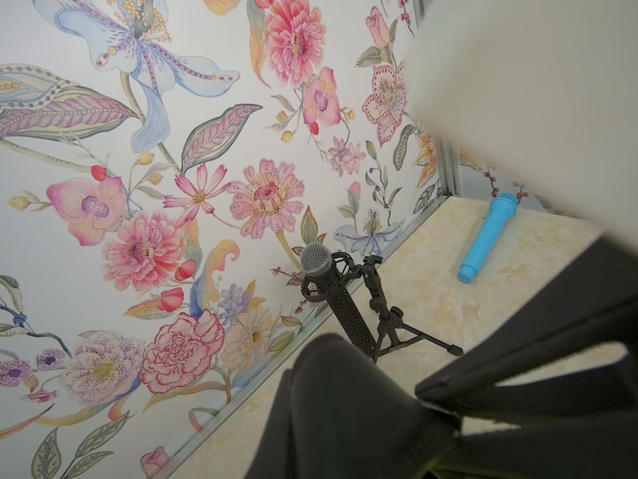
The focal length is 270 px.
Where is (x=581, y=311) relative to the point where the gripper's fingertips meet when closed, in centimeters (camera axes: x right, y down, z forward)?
(6.5, -3.3, -3.2)

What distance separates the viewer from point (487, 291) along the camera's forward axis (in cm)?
51.9

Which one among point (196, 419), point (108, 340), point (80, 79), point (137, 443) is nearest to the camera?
point (80, 79)

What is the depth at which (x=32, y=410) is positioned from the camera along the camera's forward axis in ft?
1.191

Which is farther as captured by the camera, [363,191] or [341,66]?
[363,191]

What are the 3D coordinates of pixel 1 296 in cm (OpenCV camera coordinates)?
(-40.2, 6.7, 31.5)

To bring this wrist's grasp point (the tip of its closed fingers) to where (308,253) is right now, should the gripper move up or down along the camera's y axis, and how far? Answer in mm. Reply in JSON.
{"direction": "up", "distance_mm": 29}

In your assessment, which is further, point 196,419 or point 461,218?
point 461,218

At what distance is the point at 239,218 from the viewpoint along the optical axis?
18.48 inches

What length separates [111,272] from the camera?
0.376 metres

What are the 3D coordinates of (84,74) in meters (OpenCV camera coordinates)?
(-0.291, -0.192, 0.310)

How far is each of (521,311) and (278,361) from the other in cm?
56.0

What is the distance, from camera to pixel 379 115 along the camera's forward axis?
1.963 feet

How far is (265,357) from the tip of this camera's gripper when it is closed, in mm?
533

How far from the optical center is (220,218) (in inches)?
17.71

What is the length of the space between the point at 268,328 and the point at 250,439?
17.9 cm

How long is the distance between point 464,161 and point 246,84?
595mm

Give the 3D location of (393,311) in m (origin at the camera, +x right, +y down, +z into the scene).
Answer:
(0.119, 0.108, 0.447)

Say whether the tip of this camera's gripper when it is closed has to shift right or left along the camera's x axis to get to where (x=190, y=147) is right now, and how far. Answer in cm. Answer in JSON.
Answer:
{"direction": "left", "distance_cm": 19.2}

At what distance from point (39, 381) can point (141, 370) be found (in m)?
0.125

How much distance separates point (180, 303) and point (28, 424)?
24.7cm

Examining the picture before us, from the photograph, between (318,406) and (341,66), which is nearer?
(318,406)

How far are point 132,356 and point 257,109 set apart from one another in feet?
1.418

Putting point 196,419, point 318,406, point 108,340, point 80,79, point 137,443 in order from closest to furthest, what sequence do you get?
point 318,406 < point 80,79 < point 108,340 < point 137,443 < point 196,419

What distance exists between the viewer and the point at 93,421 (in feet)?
1.358

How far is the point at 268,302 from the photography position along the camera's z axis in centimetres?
55.0

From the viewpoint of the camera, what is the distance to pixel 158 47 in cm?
34.4
